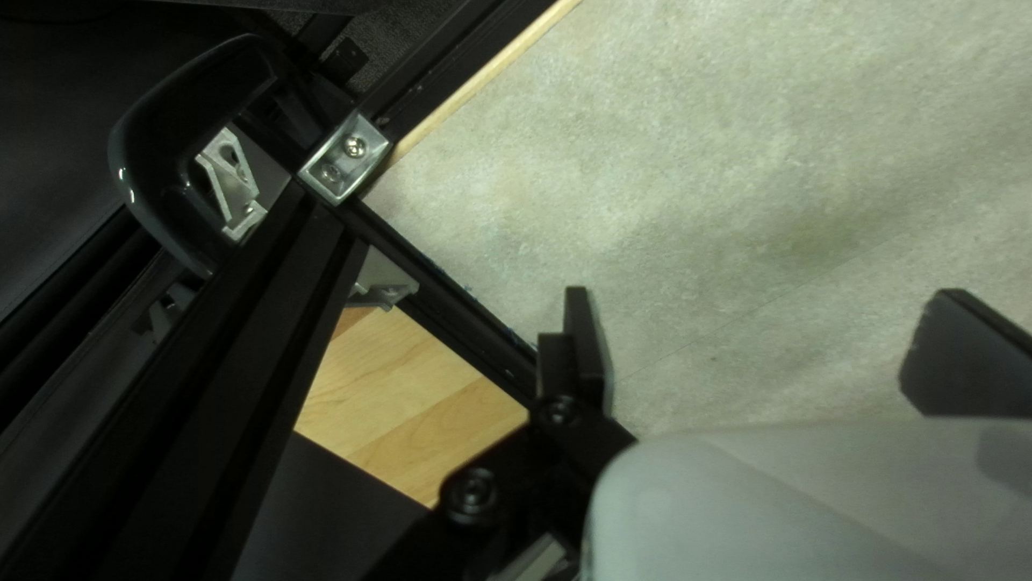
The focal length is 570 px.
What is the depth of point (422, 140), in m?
0.23
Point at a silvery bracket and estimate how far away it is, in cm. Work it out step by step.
Position in the image: (345, 158)
Edges: (317, 192), (375, 127)
Size in pixels = √((375 − 317)² + (192 − 127)²) = 87 px
Actual size ≈ 3.4 cm
Depth = focal length × actual size / size in pixels = 570 × 3.4 / 87 = 22.3 cm
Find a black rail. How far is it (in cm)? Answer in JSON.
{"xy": [451, 301], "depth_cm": 26.7}
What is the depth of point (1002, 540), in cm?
6.5
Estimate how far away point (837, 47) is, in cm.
20.9
